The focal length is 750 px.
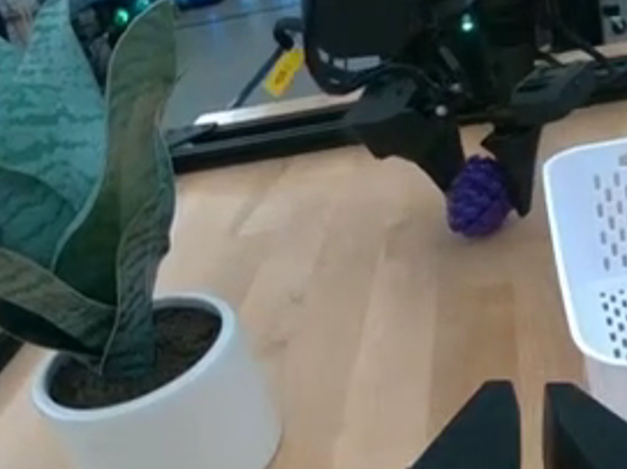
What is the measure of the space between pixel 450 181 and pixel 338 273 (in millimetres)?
101

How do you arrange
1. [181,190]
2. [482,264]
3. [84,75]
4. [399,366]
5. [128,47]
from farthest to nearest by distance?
[181,190] > [482,264] > [399,366] > [84,75] > [128,47]

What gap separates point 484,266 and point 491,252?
17mm

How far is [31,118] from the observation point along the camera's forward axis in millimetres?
375

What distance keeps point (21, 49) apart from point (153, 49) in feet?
0.461

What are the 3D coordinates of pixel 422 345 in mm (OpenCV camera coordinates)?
(64, 65, 432)

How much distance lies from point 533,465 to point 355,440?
9.5 cm

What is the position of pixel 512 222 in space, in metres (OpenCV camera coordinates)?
(0.142, -0.009, 0.524)

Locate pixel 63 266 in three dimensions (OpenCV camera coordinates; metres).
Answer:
(-0.096, 0.014, 0.321)

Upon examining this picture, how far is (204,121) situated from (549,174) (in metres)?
0.553

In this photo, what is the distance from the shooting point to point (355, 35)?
0.406m

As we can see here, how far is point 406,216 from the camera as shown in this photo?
0.582 metres

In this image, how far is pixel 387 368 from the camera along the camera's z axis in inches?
16.63

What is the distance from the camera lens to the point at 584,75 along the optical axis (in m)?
0.441

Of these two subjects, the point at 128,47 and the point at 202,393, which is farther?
the point at 202,393

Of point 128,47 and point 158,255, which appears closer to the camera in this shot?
point 128,47

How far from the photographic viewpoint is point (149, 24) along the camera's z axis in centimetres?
27.1

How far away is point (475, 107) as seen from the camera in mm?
471

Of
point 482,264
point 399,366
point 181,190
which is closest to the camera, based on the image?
point 399,366

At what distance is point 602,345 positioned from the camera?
0.377m

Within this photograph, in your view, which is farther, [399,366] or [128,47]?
[399,366]

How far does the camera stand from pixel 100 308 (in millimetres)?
331

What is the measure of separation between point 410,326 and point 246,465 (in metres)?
0.135
